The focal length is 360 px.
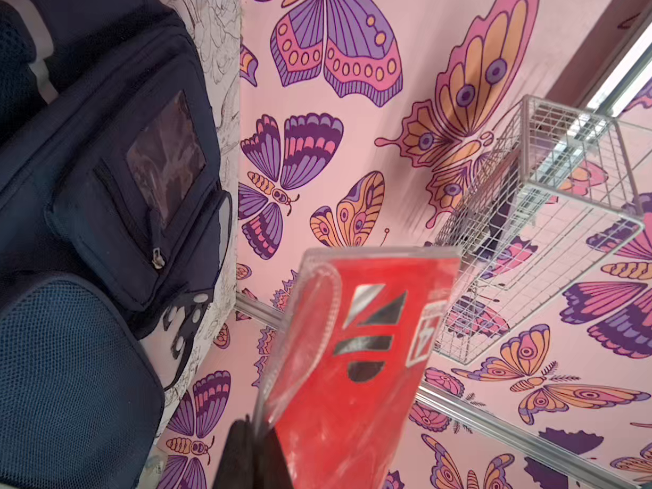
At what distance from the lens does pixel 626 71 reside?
0.39 meters

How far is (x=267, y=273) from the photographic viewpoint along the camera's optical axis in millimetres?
849

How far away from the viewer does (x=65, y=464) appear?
0.20 meters

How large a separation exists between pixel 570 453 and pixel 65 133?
1.11m

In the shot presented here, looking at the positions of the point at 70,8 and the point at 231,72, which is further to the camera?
the point at 231,72

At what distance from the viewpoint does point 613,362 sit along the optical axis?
0.70 m

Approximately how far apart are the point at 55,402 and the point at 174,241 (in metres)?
0.14

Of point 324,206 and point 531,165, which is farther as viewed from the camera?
point 324,206

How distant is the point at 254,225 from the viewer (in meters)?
0.74

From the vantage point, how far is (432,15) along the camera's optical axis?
41.9 cm

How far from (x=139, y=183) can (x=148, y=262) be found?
0.06 metres

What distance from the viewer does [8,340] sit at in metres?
0.14

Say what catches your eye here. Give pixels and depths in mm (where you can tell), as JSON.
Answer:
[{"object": "white wire basket", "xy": [536, 225]}, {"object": "flat red packet", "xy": [352, 369], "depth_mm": 101}]

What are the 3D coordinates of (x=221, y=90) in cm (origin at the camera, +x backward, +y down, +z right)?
(-43.7, -18.4, -13.5)

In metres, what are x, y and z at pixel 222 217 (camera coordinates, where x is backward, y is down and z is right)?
(-0.375, -0.028, -0.115)

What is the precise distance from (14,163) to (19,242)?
0.04 meters

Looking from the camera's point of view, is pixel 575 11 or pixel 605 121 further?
pixel 605 121

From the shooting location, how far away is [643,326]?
636mm
